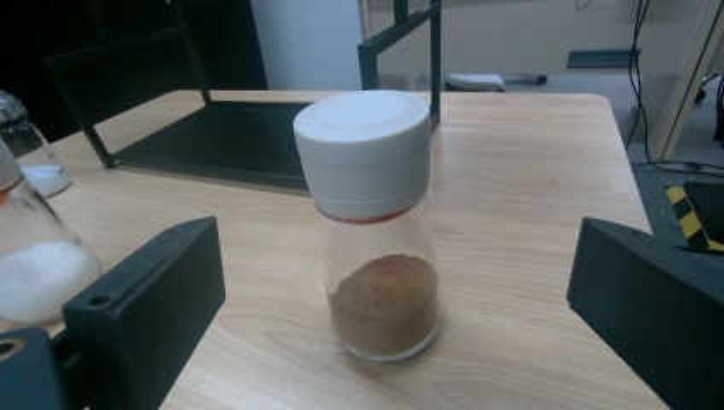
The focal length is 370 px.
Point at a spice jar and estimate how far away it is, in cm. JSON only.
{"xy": [361, 130], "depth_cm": 13.1}
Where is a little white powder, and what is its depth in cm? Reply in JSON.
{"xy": [52, 269], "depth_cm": 24.7}
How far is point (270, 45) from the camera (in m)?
2.002
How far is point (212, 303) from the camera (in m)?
0.086
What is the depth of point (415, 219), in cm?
15.9
